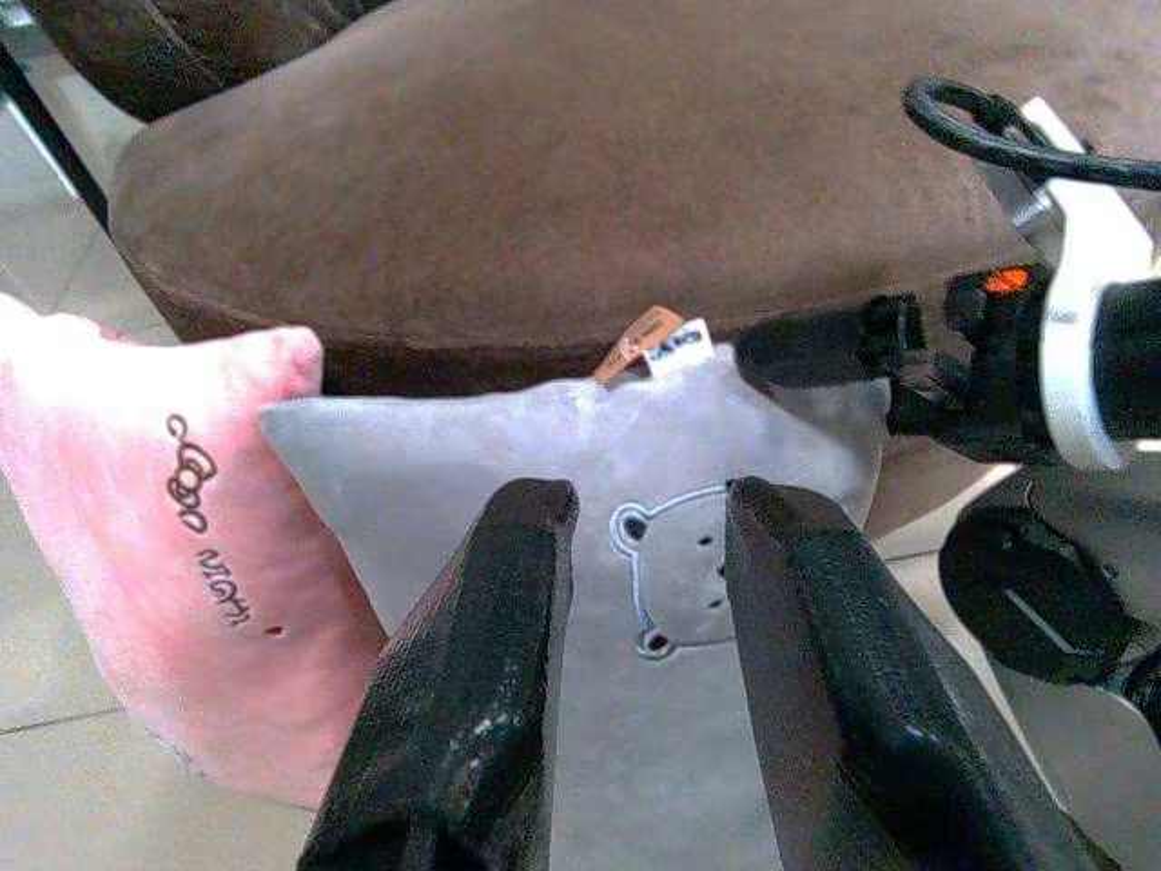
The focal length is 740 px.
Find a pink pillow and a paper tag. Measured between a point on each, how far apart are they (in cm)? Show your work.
Pink pillow: pixel (231, 626), depth ≈ 40.4 cm
Paper tag: pixel (686, 349), depth ≈ 31.4 cm
Difference in the image plane ≈ 27.8 cm
Depth difference = 40.4 - 31.4 = 9.0 cm
Total distance = sqrt(difference in the image plane^2 + depth difference^2) = sqrt(27.8^2 + 9.0^2) = 29.2 cm
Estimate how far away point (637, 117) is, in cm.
38.0
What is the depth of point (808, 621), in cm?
6.7
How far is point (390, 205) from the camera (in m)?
0.375
